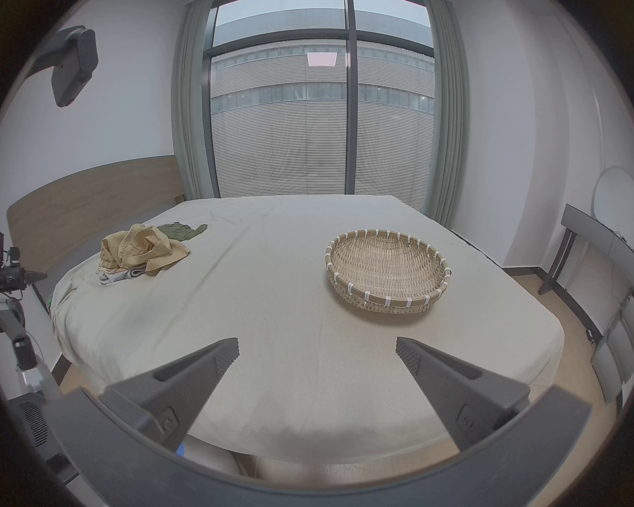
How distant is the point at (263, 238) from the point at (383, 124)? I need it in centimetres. 155.0 cm
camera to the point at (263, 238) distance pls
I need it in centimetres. 62.0 cm
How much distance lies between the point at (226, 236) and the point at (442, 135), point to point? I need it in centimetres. 187.5 cm
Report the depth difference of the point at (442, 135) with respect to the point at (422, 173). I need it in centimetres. -32.8 cm
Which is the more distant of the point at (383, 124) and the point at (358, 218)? the point at (383, 124)
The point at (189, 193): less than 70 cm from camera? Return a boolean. false
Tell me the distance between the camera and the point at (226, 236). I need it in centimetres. 64.5 cm
